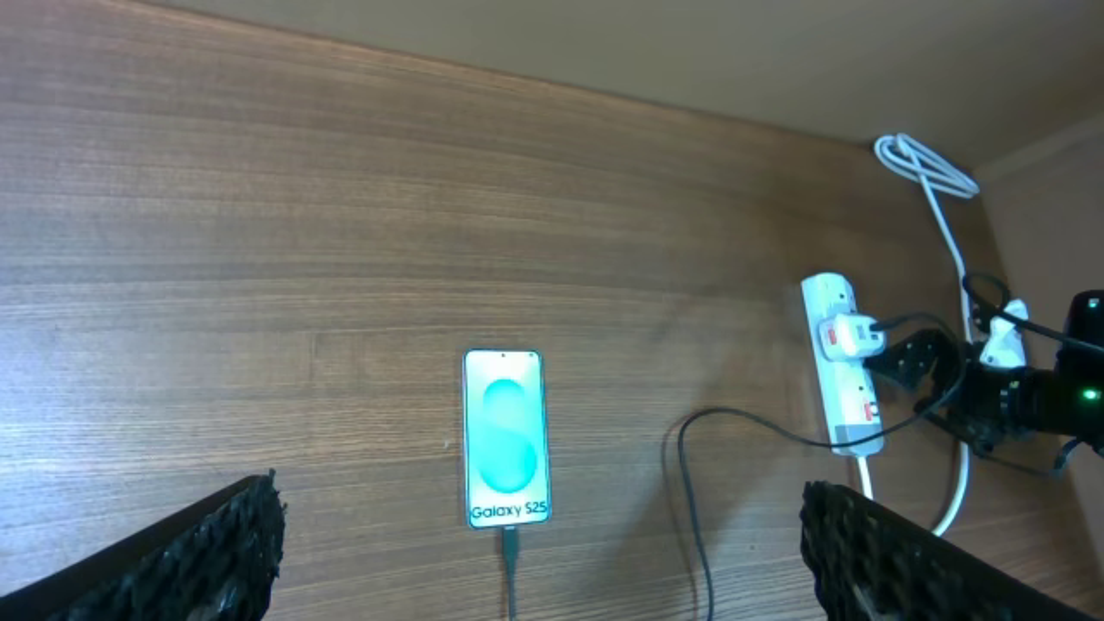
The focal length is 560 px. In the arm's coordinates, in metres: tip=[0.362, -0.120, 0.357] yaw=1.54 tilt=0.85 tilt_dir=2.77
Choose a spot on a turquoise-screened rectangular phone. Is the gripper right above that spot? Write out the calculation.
Turquoise-screened rectangular phone: pixel (508, 485)
Going straight down, the gripper lands at: (372, 503)
Gap right in the picture ≈ 0.106 m
Gap up in the picture ≈ 0.016 m
Picture right, in the arm's axes = (cos(yaw), sin(yaw)) = (cos(1.54), sin(1.54)) = (0.031, 1.000)
Picture up, in the arm's axes = (-sin(yaw), cos(yaw)) = (-1.000, 0.031)
Move = gap right * picture right + gap up * picture up = 0.106 * (0.031, 1.000) + 0.016 * (-1.000, 0.031) = (-0.013, 0.106) m
New position = tip + move = (0.362, -0.120) + (-0.013, 0.106) = (0.349, -0.014) m
Distance to move = sqrt((-0.013)^2 + 0.106^2) = 0.107 m
Lined up (within 0.02 m)? 0.107 >= 0.02, so no
